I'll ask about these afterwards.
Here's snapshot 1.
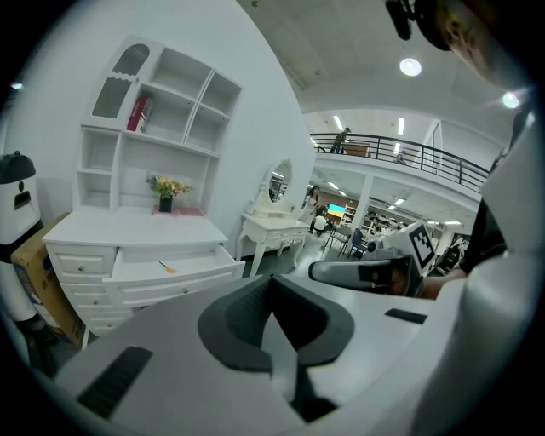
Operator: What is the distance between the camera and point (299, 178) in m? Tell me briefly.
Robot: The camera is 2.22 metres from point (299, 178).
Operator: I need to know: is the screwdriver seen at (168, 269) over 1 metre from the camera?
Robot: No.
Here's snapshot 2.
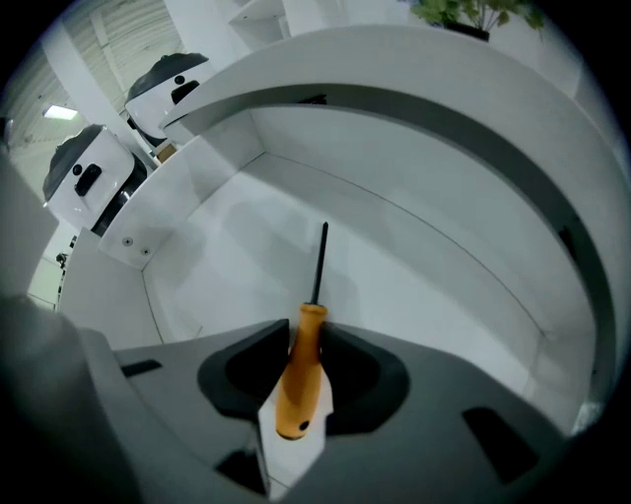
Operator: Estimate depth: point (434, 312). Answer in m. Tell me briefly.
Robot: It's roughly 0.11 metres from the lens.
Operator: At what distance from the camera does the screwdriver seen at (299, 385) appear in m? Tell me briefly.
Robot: Around 0.09 metres.
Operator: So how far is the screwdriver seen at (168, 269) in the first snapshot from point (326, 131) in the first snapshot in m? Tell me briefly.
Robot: About 6.27 metres, straight-line.
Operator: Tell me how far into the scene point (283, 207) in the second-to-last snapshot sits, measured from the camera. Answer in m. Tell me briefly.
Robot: Looks like 2.05 metres.
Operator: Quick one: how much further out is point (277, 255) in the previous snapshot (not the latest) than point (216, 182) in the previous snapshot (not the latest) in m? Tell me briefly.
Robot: Looks like 1.42 metres.
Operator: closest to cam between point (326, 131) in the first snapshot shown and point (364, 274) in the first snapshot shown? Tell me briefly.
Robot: The nearer one is point (364, 274) in the first snapshot shown.
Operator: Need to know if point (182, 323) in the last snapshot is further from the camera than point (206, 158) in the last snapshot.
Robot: No.
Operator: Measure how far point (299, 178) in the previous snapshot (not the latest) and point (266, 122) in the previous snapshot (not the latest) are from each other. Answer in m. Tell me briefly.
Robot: They're about 1.13 metres apart.
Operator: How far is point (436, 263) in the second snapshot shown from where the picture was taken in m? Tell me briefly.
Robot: Point (436, 263) in the second snapshot shown sits about 0.12 metres away.
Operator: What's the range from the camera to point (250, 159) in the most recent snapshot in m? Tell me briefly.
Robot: 0.22 metres from the camera.
